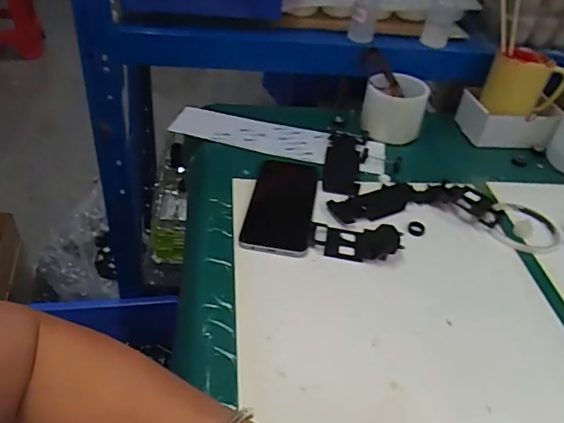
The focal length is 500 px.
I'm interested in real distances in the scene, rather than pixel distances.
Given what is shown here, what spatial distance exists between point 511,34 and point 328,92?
0.28 m

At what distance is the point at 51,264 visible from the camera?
1.17 meters

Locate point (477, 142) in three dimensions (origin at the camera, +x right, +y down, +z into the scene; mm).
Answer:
(286, -102, 728)

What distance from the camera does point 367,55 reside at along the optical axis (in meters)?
0.69

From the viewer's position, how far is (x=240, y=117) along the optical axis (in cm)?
74.0

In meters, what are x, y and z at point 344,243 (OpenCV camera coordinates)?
(0.068, 0.035, 0.540)

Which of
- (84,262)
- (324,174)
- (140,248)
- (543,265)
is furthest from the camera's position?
(140,248)

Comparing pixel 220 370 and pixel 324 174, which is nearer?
pixel 220 370

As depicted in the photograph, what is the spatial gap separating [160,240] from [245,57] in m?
0.38

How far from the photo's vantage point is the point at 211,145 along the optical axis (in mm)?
699

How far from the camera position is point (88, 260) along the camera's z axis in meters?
1.16

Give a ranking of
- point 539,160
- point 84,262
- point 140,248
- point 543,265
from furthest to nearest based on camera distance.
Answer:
point 140,248 > point 84,262 > point 539,160 > point 543,265

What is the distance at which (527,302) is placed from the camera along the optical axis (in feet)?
1.64

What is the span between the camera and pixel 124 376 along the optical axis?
0.33 m

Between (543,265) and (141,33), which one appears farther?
(141,33)

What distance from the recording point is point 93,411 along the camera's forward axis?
312 millimetres

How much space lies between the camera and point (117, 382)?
32.3 cm

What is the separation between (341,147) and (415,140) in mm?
116

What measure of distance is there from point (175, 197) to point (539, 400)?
28.04 inches

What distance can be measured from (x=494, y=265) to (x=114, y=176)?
60.7cm

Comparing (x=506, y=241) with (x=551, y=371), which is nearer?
(x=551, y=371)

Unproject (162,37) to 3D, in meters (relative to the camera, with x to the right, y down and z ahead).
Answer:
(-0.160, -0.235, 0.669)

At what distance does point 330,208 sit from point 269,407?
25.0 centimetres
